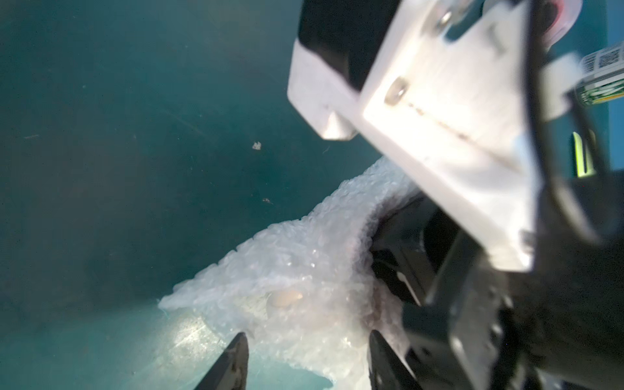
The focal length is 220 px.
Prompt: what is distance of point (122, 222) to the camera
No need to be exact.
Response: 13 centimetres

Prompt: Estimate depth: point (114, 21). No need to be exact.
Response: 13 centimetres

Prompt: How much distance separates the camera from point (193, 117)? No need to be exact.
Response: 15 centimetres

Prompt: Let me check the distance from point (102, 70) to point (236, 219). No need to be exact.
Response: 11 centimetres

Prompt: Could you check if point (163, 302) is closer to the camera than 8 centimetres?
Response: no

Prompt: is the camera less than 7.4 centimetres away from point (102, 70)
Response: no

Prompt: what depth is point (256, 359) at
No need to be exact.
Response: 17 centimetres

